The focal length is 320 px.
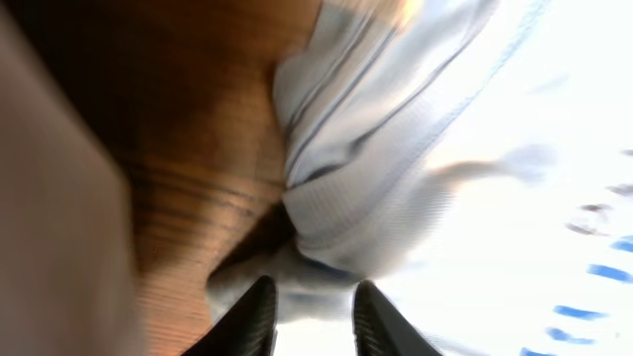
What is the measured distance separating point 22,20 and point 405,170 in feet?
0.382

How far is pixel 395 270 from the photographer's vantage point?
4.96 inches

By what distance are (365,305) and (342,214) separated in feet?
0.129

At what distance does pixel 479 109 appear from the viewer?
96 millimetres

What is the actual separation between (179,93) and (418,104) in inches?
2.83

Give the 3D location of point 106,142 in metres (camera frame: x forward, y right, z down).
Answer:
(0.100, -0.066, -0.011)

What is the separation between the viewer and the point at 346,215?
0.113 metres

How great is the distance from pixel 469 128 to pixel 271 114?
61 mm

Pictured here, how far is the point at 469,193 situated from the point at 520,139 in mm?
23

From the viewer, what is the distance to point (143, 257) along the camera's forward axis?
12.1cm

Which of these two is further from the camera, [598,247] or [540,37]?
[598,247]

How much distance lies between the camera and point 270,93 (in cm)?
9.5

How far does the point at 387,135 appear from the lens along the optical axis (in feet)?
0.339

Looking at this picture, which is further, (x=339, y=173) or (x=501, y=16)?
(x=339, y=173)

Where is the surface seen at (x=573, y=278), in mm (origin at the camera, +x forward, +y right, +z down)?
(129, 104, 40)

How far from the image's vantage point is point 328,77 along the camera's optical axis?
0.295ft

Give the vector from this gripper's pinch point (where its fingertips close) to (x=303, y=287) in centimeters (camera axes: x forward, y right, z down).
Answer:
(2.6, -0.4, 0.7)

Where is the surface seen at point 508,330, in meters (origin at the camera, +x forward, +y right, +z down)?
(0.144, 0.086, 0.069)

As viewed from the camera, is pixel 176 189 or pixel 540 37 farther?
pixel 176 189

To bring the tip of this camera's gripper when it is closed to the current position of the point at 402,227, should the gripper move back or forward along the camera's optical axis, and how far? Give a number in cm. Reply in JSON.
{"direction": "forward", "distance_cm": 2.2}

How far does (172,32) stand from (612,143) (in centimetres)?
14.0

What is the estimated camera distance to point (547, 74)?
0.302 ft

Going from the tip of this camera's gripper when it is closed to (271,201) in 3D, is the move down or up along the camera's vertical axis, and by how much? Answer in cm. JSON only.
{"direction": "up", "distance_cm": 2.6}

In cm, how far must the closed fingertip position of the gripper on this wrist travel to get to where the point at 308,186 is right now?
3.4

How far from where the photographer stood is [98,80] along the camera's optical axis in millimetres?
91
